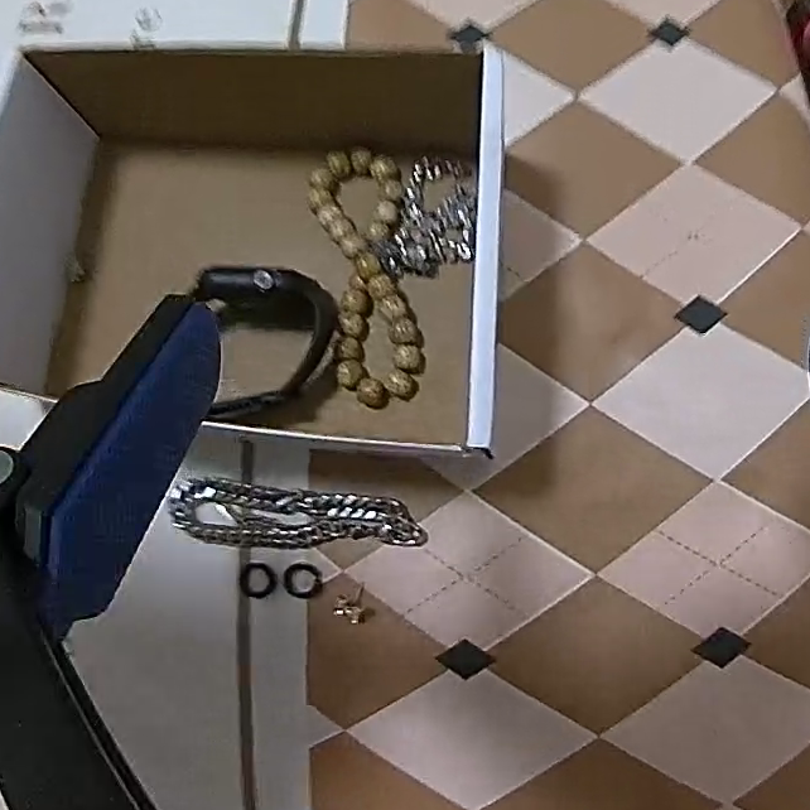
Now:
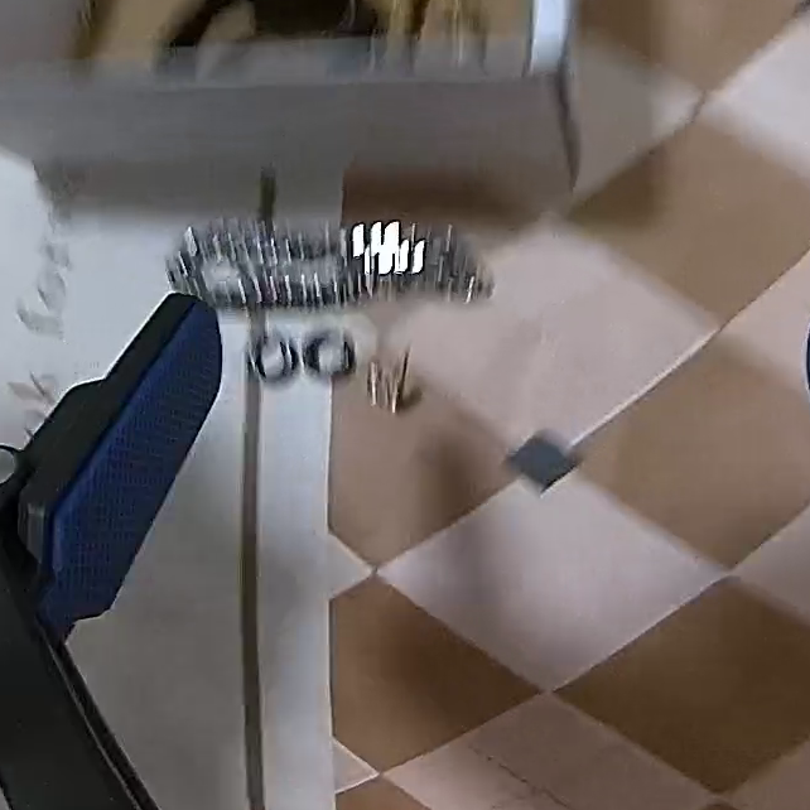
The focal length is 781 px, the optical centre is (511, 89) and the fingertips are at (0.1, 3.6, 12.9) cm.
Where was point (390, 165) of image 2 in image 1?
[346, 444]
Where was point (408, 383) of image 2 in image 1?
[364, 605]
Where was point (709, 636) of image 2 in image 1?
[590, 777]
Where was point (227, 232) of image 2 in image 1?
[217, 482]
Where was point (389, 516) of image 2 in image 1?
[353, 693]
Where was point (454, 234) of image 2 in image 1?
[396, 502]
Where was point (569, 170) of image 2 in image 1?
[483, 464]
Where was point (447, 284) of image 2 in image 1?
[390, 535]
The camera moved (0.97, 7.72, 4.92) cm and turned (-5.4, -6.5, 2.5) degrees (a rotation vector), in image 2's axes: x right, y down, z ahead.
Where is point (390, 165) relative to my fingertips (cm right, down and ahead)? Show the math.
Match in image 1: (346, 444)
Lens distortion: too large to triangulate
Depth by eye ≈ 19.7 cm
Right of the camera = (x - centre x) · depth / focal length = (390 - 511) · 19.7 / 781 = -3.1 cm
Down from the camera = (y - centre y) · depth / focal length = (165 - 89) · 19.7 / 781 = 1.9 cm
From the fingertips = (right, down, depth) - fingertips = (-3.1, 1.9, 19.7) - (0.1, 3.6, 12.9) = (-3.2, -1.7, 6.8) cm
Is that point where the fingertips would close? no
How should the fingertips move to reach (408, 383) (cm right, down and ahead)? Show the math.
Match in image 1: (364, 605)
Lens distortion: too large to triangulate
Depth by eye ≈ 18.5 cm
Right of the camera ≈ -2.6 cm
Down from the camera ≈ 7.4 cm
From the fingertips = (right, down, depth) - fingertips = (-2.6, 7.4, 18.5) - (0.1, 3.6, 12.9) = (-2.7, 3.8, 5.6) cm
Is that point where the fingertips would close? no
